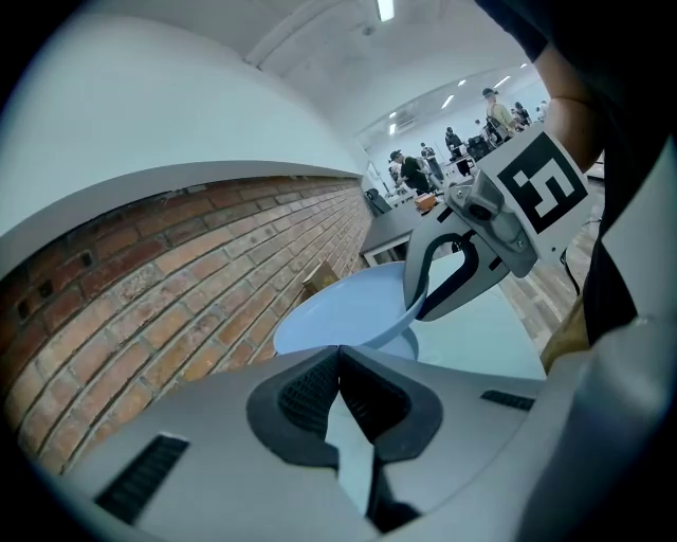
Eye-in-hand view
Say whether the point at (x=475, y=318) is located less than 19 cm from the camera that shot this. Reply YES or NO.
NO.
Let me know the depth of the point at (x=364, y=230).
About 166.9 cm.
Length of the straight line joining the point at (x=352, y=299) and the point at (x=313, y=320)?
About 7.2 cm.
